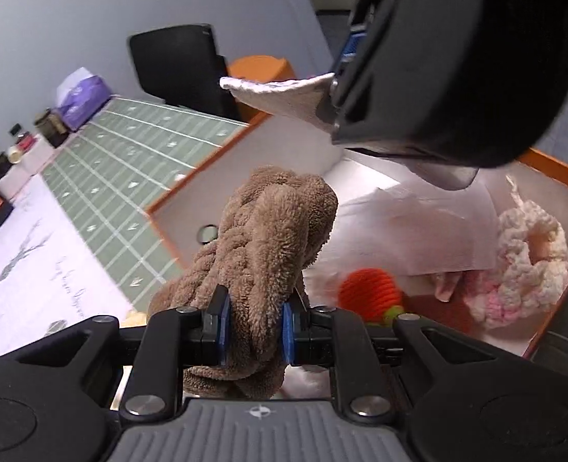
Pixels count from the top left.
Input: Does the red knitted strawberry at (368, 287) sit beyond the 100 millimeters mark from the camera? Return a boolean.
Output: true
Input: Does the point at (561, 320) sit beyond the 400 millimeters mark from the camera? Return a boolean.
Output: false
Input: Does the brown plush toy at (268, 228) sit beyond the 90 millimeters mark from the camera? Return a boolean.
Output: true
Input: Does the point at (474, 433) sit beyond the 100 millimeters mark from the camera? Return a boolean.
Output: false
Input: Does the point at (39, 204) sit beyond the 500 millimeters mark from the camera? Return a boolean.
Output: true
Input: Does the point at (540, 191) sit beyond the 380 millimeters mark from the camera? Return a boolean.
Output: false
